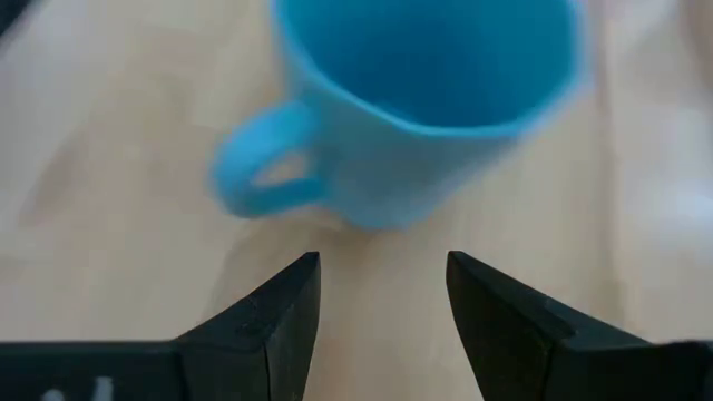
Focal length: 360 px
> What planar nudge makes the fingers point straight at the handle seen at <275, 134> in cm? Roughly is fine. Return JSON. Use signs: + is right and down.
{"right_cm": -3, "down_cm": -4}
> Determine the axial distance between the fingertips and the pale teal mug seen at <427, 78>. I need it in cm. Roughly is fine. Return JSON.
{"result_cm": 8}
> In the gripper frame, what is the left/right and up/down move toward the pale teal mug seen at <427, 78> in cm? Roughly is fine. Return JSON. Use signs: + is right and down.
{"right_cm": 2, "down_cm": -5}
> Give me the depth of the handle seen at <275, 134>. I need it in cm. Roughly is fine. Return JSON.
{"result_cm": 10}
